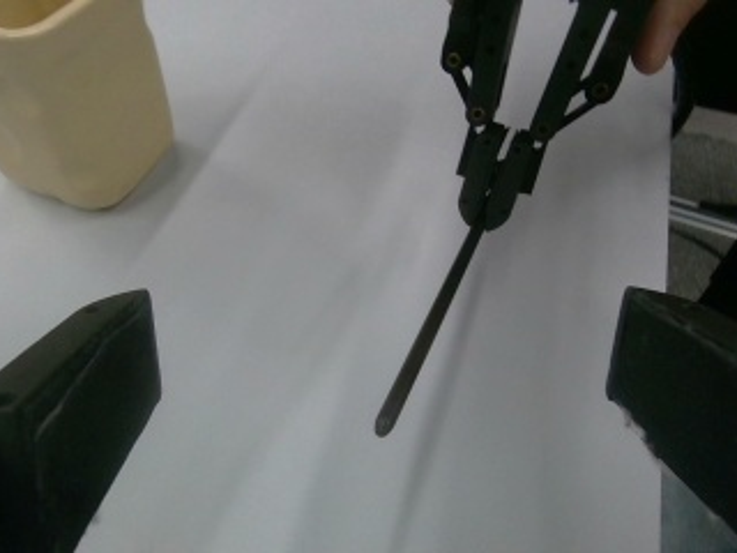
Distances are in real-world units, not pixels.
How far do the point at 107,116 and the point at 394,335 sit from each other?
18.0 cm

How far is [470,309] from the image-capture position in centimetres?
27.3

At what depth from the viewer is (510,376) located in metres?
0.252

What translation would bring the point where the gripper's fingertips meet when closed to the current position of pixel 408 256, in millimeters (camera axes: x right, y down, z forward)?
(21, -19, 173)

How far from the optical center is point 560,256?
0.301 metres

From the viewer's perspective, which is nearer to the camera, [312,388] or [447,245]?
[312,388]

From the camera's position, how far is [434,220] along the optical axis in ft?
1.000

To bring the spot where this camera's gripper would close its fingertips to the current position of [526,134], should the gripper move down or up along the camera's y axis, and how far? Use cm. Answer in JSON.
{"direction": "up", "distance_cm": 6.4}

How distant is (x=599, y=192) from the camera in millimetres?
335

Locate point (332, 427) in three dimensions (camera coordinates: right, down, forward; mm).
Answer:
(-16, 69, 227)

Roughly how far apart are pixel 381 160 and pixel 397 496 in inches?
8.06

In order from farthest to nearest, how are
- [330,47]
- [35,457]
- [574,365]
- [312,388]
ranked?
[330,47], [574,365], [312,388], [35,457]

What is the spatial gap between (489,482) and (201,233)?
0.639 feet

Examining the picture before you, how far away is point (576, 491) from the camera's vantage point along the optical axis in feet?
0.739

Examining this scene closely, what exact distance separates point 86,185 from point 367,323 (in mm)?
166

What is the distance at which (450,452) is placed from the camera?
0.747ft

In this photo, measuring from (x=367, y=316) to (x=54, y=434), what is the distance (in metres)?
0.206

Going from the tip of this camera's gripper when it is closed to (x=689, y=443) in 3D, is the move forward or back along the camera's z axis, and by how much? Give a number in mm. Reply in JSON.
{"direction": "back", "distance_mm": 34}

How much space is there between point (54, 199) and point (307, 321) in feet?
0.550

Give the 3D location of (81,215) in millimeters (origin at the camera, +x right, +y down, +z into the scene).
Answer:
(-164, -35, 274)

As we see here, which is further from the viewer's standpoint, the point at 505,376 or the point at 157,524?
the point at 505,376

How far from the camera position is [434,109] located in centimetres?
36.4

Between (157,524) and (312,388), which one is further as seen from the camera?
(312,388)

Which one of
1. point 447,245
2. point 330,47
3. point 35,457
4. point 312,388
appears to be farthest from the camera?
point 330,47

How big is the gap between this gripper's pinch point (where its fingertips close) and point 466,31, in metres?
0.123

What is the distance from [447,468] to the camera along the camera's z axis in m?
0.224

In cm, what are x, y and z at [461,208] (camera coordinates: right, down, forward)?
(4.1, -3.0, 22.3)
